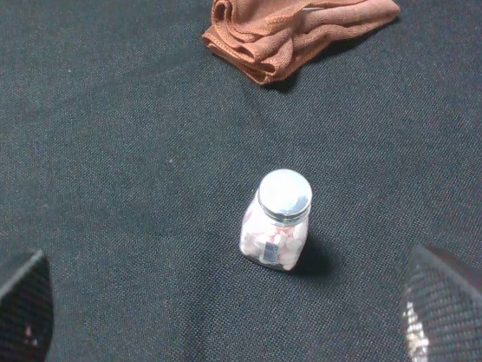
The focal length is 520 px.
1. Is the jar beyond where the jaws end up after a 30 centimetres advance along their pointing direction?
No
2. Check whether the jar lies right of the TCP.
Yes
